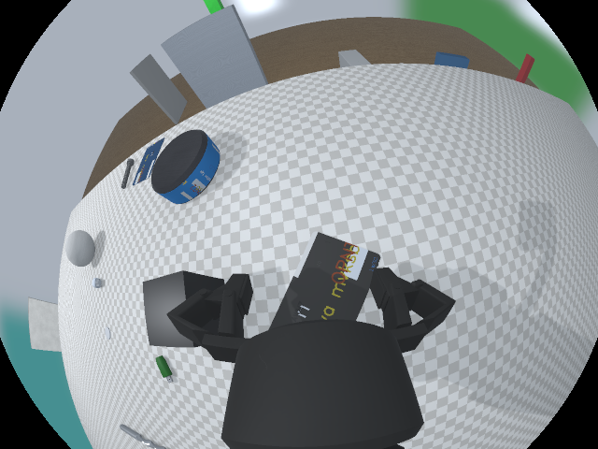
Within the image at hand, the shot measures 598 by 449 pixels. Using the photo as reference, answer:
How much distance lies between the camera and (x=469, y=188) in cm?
13.0

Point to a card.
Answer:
(328, 282)

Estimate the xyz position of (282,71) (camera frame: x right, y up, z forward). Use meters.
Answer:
(-0.173, 1.620, 1.671)

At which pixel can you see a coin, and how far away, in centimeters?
(107, 333), 16.3 centimeters

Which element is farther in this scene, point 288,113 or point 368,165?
point 288,113

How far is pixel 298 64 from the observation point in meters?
1.677

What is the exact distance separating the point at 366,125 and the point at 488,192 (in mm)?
138

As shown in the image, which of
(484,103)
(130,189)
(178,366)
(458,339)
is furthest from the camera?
(130,189)

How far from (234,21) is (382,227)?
1702mm

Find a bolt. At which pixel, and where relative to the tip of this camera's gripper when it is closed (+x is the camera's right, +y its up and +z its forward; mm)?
[127, 172], offset (-316, 128, 139)

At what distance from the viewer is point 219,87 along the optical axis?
136.7cm

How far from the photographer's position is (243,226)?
16.6 centimetres

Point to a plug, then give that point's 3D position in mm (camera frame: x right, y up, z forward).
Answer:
(163, 369), at (-133, -142, 127)

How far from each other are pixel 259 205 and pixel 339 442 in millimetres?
166

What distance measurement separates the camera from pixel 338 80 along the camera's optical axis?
21.3 centimetres

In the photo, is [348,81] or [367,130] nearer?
[367,130]

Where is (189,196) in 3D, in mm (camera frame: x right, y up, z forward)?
(-113, 28, 183)

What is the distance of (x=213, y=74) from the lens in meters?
1.230

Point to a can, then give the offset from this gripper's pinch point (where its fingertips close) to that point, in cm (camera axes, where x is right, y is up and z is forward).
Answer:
[185, 166], offset (-11.7, 9.0, 4.8)

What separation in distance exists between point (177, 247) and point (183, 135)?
0.128 m

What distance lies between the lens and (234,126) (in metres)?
0.220

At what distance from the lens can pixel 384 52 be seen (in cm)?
151.3

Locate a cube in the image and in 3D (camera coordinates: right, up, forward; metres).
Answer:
(166, 299), at (-0.088, -0.050, 0.105)
